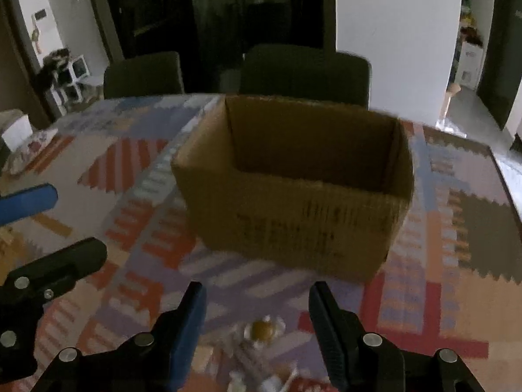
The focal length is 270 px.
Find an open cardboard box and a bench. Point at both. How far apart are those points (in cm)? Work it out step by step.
Open cardboard box: pixel (298, 194), depth ≈ 22.5 cm
Bench: pixel (451, 308), depth ≈ 26.5 cm
Difference in the image plane ≈ 25.3 cm
Depth difference = 26.5 - 22.5 = 4.0 cm
Total distance = √(difference in the image plane² + depth difference²) = √(25.3² + 4.0²) = 25.6 cm
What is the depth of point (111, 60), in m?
1.516
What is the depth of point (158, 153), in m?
0.533
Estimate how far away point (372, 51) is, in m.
1.032
